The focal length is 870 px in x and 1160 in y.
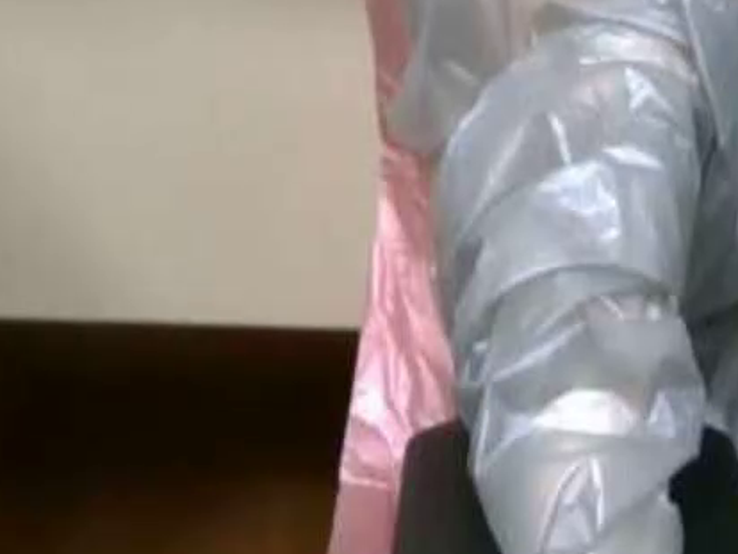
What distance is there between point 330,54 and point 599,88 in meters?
0.202

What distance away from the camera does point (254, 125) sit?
32.3cm

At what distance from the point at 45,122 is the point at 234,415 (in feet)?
1.200

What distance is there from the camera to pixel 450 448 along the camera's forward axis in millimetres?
125

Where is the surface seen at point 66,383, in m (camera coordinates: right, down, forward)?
(-0.222, 0.062, 0.677)

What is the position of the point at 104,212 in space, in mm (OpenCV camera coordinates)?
(-94, -16, 332)

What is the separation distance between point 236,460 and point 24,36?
36.1 centimetres

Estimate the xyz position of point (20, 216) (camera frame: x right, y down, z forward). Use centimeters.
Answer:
(-12.3, -1.5, 33.0)

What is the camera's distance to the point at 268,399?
67.9cm

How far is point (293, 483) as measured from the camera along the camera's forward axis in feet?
2.036

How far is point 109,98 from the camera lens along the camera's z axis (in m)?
0.317

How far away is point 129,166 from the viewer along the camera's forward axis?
1.068ft

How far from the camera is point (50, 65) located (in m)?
0.311

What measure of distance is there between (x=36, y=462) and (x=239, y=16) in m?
0.396

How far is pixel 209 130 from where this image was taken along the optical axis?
0.323 metres

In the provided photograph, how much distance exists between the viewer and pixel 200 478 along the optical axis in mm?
618
